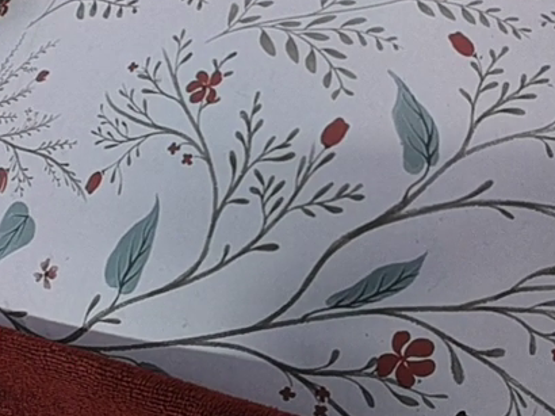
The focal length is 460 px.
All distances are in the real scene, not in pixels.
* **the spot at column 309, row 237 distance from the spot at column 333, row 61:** 56mm.
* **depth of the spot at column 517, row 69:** 125mm.
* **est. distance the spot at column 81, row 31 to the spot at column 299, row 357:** 152mm.
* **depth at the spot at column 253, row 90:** 145mm.
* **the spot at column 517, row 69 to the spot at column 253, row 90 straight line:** 84mm.
